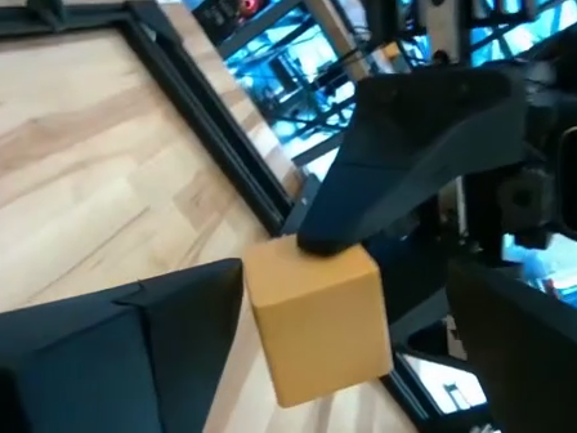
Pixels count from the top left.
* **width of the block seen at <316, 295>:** 2.9 centimetres
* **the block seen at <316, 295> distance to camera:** 9.3 centimetres
